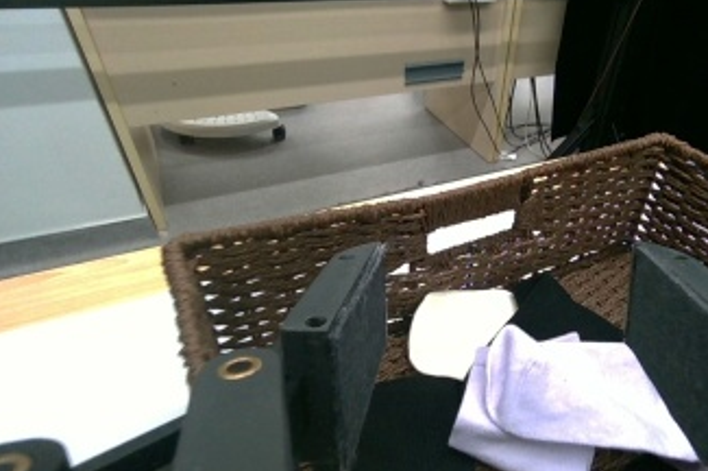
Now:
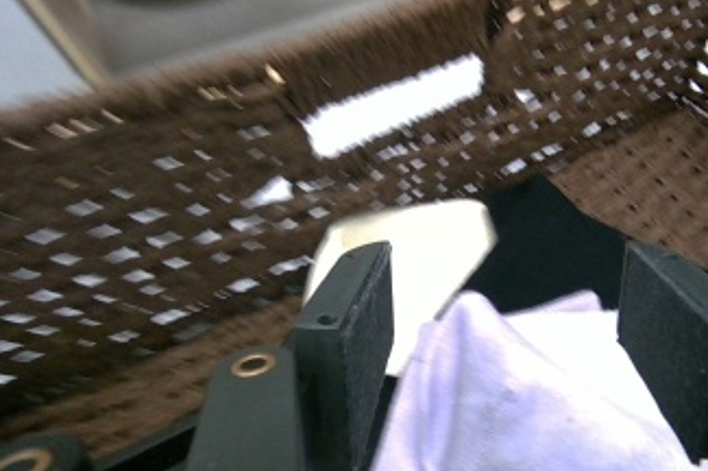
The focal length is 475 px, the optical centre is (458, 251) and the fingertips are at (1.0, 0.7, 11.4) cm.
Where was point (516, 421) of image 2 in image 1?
[538, 378]
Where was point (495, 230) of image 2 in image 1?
[517, 304]
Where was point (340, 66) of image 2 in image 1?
[451, 208]
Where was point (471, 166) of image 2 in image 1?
[503, 271]
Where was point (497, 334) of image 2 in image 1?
[527, 340]
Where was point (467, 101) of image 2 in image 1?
[505, 232]
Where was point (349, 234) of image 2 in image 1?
[433, 300]
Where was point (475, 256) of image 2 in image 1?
[506, 317]
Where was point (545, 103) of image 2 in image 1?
[547, 238]
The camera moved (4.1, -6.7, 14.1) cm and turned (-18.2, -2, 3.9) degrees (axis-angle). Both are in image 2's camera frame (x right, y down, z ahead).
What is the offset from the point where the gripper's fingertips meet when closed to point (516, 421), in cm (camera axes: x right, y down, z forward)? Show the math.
Same point in image 1: (538, 378)
Lens distortion: small
Without the rotation = (538, 378) rotated by (18.2, 2, -3.9) degrees = (556, 218)
Disparity in y = 218 - 421 = -203 px
Pixels from centre = 218 - 251 = -33 px
Depth = (focal length * move down - pixels from centre * move ahead) / disparity = (475 * (-6.7) - (-33) * 14.1) / (-203) = (-3182.5 - (-465.3)) / (-203) = -2717.2 / (-203) = 13.4 cm
Right of the camera = (x - centre x) * depth / focal length = (516 - 458) * 13.4 / 475 = 1.6 cm
Down from the camera = (y - centre y) * depth / focal length = (421 - 251) * 13.4 / 475 = 4.8 cm
From the fingertips = (right, down, depth) - fingertips = (1.6, 4.8, 13.4) - (1.0, 0.7, 11.4) = (0.6, 4.1, 2.0) cm
If I closed now, would that point be between the fingertips? no
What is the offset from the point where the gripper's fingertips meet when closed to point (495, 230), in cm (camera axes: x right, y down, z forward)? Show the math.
Same point in image 1: (517, 304)
Lens distortion: small
Without the rotation = (517, 304) rotated by (18.2, 2, -3.9) degrees = (533, 147)
Disparity in y = 147 - 230 = -83 px
Pixels from centre = 147 - 251 = -104 px
Depth = (focal length * move down - pixels from centre * move ahead) / disparity = (475 * (-6.7) - (-104) * 14.1) / (-83) = (-3182.5 - (-1466.4)) / (-83) = -1716.1 / (-83) = 20.7 cm
Right of the camera = (x - centre x) * depth / focal length = (495 - 458) * 20.7 / 475 = 1.6 cm
Down from the camera = (y - centre y) * depth / focal length = (230 - 251) * 20.7 / 475 = -0.9 cm
From the fingertips = (right, down, depth) - fingertips = (1.6, -0.9, 20.7) - (1.0, 0.7, 11.4) = (0.6, -1.6, 9.3) cm
If I closed now, would that point be between the fingertips? no
